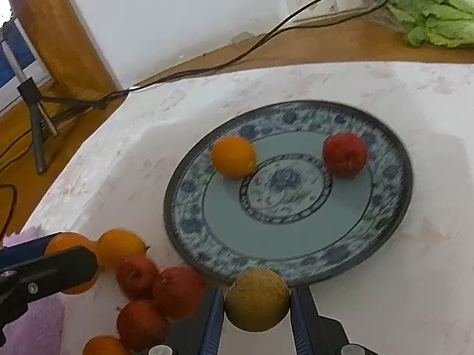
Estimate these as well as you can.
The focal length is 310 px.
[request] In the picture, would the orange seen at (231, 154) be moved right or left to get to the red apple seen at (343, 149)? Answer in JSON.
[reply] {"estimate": "right"}
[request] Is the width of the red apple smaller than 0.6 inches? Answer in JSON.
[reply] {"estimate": false}
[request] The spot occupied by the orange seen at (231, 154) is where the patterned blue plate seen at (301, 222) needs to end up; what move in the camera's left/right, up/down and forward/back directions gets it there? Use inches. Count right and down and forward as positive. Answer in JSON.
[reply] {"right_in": -1.9, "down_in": -1.9, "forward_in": 0.9}
